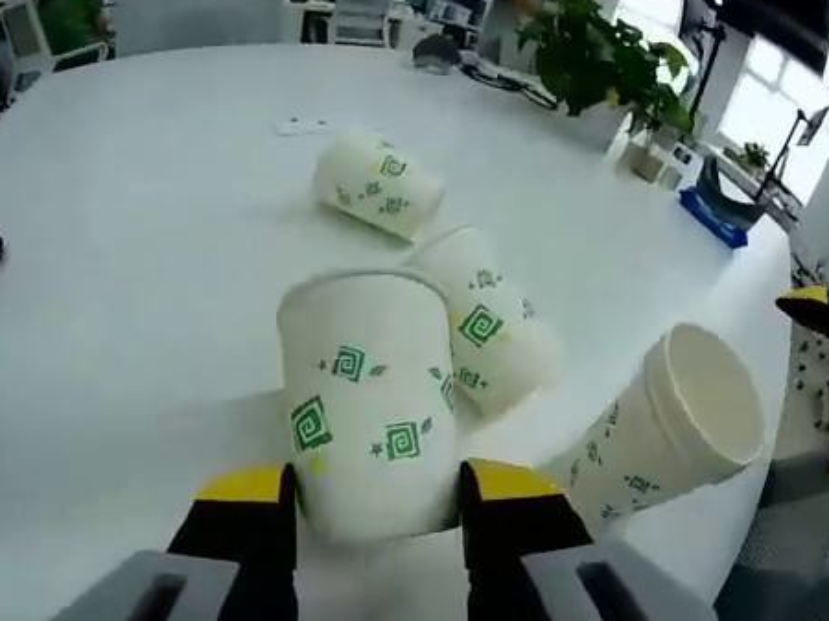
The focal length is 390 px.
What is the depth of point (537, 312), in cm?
26.9
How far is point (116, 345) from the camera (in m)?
0.186
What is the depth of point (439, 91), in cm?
69.3
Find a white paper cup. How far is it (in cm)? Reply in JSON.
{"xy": [367, 179], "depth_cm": 26.7}
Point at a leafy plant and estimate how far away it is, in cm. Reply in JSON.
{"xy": [592, 59], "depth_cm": 53.3}
